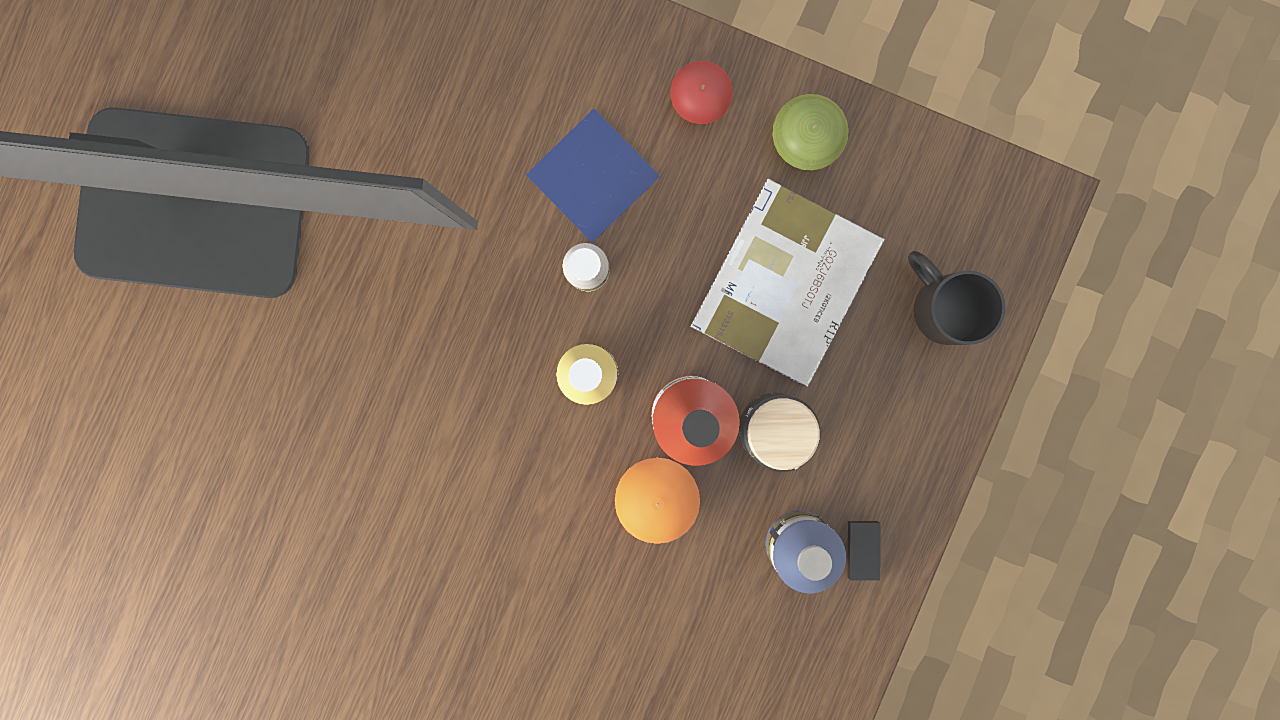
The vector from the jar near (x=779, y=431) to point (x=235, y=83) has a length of 0.64 meters.
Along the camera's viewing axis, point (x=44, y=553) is 1.61 meters out.
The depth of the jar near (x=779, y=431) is 1.50 meters.
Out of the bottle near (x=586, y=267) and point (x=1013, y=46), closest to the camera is the bottle near (x=586, y=267).
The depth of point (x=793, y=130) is 1.54 meters.
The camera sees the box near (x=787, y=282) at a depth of 1.58 meters.
